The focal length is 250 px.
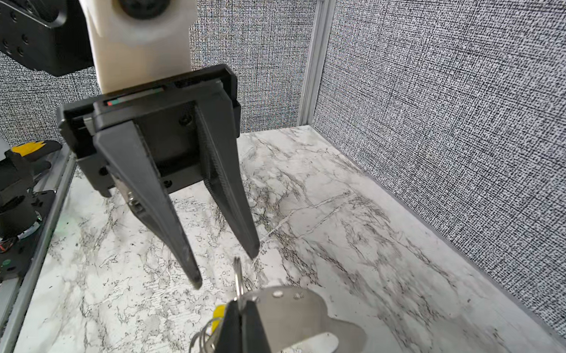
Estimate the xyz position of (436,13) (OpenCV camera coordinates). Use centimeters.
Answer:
(28.9, -29.6, 53.0)

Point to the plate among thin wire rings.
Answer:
[202,344]

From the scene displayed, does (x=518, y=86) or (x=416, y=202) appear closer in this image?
(x=518, y=86)

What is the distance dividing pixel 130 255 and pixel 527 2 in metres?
0.714

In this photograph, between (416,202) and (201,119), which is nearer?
(201,119)

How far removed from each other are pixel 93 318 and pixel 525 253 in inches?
26.45

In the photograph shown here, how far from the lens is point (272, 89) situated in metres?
0.843

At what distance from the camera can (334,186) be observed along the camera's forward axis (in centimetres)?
63.7

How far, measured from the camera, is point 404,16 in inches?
23.01

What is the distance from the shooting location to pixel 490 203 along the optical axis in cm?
50.9

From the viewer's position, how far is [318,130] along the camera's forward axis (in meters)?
0.896

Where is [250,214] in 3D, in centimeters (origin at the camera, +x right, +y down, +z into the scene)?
(-1.7, 1.7, 12.3)

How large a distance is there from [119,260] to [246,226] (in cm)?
38.8

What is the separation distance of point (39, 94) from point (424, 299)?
91.9cm

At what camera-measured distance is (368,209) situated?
23.02 inches

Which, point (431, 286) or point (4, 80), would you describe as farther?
point (4, 80)

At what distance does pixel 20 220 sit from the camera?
14.24 inches

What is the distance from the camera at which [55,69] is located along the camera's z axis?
0.169 m
